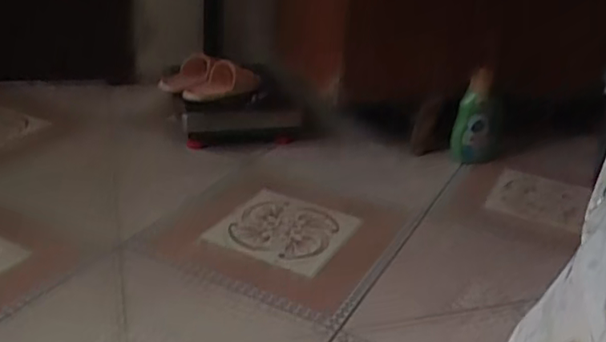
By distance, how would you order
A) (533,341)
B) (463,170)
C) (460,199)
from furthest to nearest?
1. (463,170)
2. (460,199)
3. (533,341)

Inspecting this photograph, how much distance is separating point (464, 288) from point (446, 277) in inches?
1.44

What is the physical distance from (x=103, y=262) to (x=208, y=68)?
67.3cm

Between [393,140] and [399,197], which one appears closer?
[399,197]

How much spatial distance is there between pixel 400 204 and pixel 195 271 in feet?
1.658

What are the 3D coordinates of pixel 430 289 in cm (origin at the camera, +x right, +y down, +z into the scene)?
(21.2, 19.6, 101.8)

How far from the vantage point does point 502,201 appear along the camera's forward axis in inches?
52.46

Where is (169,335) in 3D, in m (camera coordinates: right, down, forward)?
(-0.188, 0.231, 0.865)

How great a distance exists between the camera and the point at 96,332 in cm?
86.0

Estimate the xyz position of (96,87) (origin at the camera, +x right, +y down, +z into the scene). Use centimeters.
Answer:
(-58.9, -23.9, 175.4)

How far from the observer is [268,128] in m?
1.500

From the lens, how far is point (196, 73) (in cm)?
160.5

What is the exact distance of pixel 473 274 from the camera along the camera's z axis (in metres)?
1.072

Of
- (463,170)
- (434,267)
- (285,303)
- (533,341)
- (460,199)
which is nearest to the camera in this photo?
(533,341)

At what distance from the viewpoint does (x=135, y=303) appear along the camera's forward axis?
3.075 feet

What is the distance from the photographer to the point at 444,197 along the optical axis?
1348 mm

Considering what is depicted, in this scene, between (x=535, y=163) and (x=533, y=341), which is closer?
(x=533, y=341)

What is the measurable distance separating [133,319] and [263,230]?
1.125 ft

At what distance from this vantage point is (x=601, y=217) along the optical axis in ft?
0.761

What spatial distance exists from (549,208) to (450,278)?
1.354 feet

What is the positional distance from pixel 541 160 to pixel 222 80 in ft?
2.668

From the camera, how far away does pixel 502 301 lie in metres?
1.011

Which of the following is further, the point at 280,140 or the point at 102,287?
the point at 280,140
